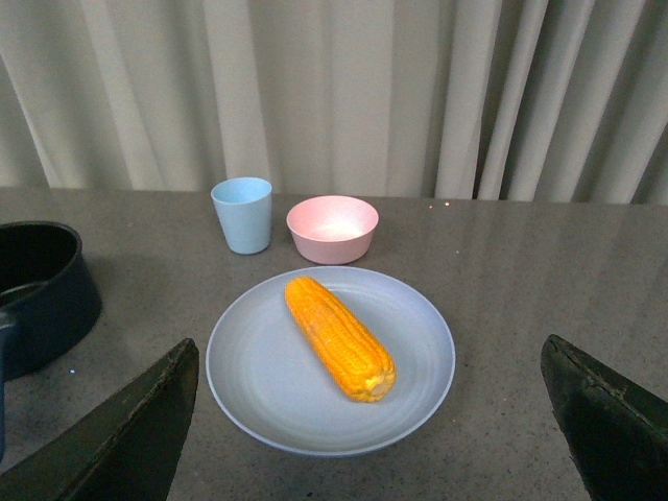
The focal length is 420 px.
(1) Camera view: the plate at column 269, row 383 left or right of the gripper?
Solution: Left
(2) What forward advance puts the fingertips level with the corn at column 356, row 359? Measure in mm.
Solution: 176 mm
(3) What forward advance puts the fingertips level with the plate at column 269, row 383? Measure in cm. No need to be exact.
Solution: 19 cm
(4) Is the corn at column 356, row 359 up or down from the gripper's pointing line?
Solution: Down
